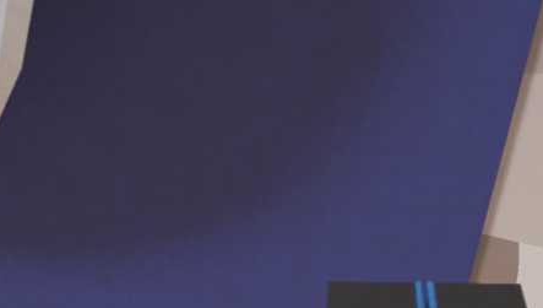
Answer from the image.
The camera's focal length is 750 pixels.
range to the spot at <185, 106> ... 14.8 centimetres
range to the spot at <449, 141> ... 14.0 centimetres
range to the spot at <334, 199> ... 15.5 centimetres
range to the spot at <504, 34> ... 12.5 centimetres
